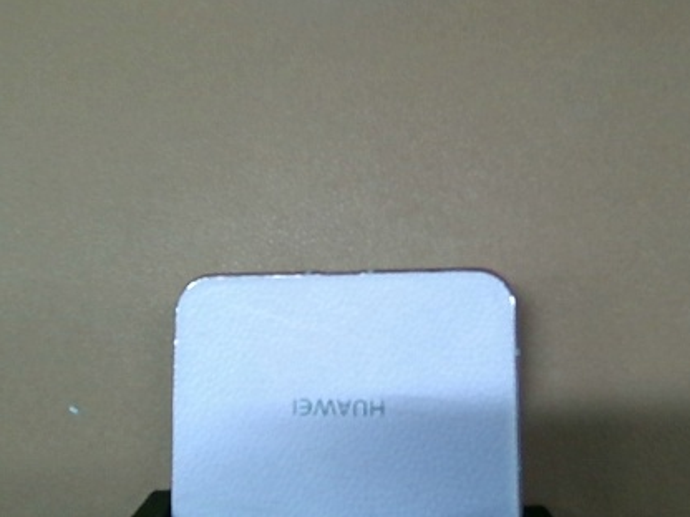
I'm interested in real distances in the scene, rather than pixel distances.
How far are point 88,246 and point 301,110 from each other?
66 mm

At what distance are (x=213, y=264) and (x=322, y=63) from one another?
59 millimetres

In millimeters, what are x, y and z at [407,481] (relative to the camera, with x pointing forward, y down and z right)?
(129, 46, 13)

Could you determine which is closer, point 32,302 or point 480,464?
point 480,464

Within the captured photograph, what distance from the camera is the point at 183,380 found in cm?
13.9

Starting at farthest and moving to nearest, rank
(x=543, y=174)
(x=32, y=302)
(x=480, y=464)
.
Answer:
1. (x=32, y=302)
2. (x=543, y=174)
3. (x=480, y=464)

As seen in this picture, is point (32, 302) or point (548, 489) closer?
point (548, 489)

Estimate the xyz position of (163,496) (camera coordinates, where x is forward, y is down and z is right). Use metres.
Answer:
(0.147, 0.054, -0.041)

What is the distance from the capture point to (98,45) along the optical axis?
0.604ft

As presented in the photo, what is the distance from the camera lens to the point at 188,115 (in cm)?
17.5

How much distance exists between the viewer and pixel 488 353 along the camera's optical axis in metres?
0.13

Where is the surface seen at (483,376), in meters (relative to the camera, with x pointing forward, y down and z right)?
(0.131, 0.025, 0.029)

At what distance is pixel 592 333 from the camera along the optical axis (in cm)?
14.5

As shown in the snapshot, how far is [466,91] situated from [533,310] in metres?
0.06

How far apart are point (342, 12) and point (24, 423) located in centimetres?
13.5

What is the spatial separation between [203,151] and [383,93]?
5.0 cm

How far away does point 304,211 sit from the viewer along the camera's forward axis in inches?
6.47

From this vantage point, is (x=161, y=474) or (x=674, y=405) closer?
(x=674, y=405)

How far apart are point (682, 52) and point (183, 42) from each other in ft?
0.42

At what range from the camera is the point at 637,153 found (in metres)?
0.15

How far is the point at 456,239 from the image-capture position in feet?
0.51

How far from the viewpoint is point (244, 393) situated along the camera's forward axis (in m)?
0.14

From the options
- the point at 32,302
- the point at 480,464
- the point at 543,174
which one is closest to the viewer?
the point at 480,464
